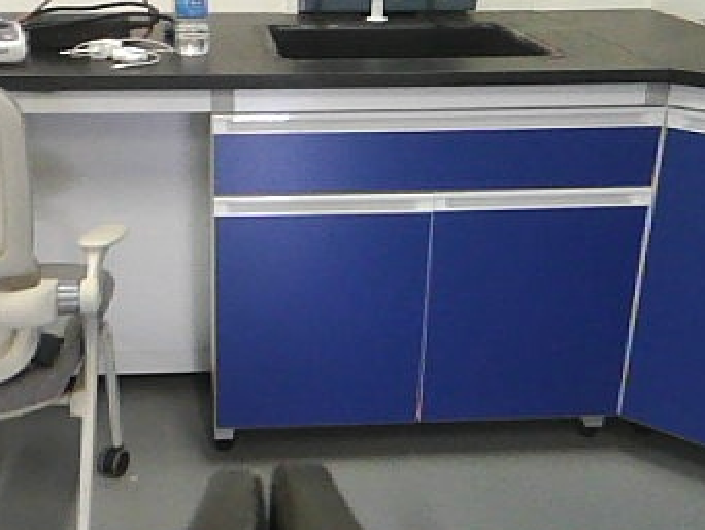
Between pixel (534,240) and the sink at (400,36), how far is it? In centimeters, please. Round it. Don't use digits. Fifty-two centimetres
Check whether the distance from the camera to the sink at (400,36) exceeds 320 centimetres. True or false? False
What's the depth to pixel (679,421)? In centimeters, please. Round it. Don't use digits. One hundred ninety-seven centimetres
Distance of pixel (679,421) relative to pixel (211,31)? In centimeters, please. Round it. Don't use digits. One hundred seventeen centimetres
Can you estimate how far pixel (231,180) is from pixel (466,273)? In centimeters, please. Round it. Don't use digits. Forty-six centimetres
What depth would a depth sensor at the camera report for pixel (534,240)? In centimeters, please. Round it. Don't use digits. One hundred eighty-seven centimetres
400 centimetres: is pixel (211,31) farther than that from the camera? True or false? False
